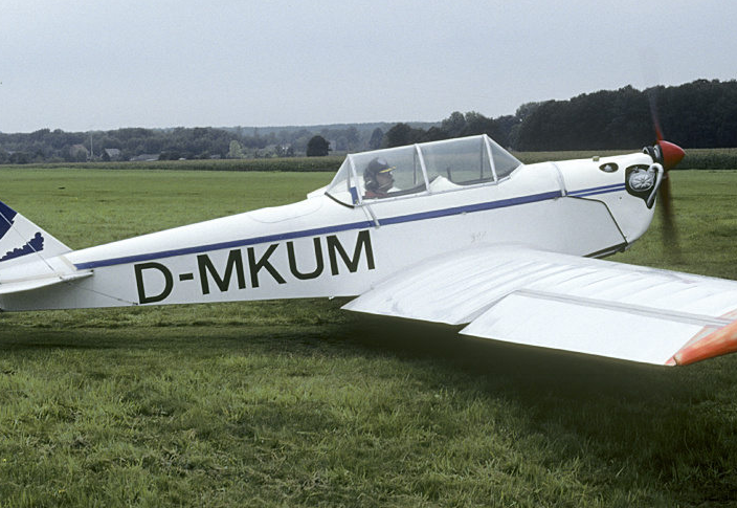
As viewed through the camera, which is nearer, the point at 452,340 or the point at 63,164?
the point at 452,340

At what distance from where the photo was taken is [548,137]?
35.7m

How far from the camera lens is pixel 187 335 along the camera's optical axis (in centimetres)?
820

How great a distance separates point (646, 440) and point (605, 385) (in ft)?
4.28

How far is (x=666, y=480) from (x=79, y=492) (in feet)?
10.7

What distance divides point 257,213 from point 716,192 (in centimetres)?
2388

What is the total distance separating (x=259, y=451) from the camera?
462 centimetres

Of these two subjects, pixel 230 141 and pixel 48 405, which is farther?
pixel 230 141

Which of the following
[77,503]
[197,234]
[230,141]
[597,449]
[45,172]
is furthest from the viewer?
[45,172]

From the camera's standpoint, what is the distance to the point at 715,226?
1667cm

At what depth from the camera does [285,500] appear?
397 cm

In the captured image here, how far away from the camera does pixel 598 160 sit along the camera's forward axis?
872 centimetres

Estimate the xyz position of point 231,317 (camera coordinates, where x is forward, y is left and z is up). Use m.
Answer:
(9.18, 1.71, -0.80)

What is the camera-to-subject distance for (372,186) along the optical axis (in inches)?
307

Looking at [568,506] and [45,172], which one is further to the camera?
[45,172]

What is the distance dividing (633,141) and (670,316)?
29.9 metres

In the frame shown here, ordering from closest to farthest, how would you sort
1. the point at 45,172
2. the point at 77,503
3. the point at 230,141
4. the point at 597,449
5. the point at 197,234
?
the point at 77,503 < the point at 597,449 < the point at 197,234 < the point at 230,141 < the point at 45,172

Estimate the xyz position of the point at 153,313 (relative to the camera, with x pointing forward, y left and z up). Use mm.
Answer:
(9556, 2798, -774)

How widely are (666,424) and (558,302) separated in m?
1.13

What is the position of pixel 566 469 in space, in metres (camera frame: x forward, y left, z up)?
(4.33, -1.17, -1.27)

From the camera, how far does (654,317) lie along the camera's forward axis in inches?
187

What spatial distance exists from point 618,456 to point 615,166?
489 cm

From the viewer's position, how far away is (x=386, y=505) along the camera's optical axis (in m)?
3.91
